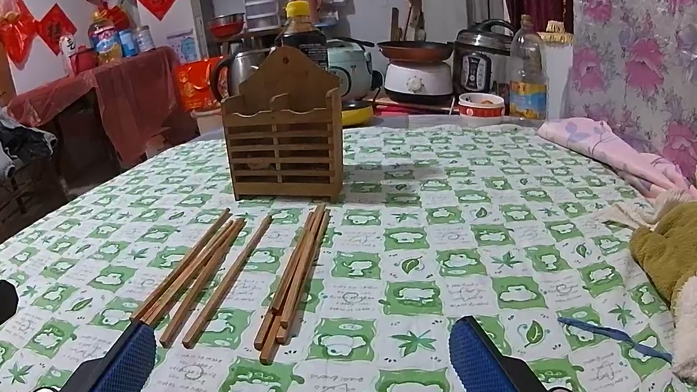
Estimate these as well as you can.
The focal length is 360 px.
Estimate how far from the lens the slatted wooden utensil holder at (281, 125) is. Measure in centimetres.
43.0 cm.

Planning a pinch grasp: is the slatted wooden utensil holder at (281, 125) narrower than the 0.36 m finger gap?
Yes.

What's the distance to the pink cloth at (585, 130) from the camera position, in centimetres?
52.4 cm.

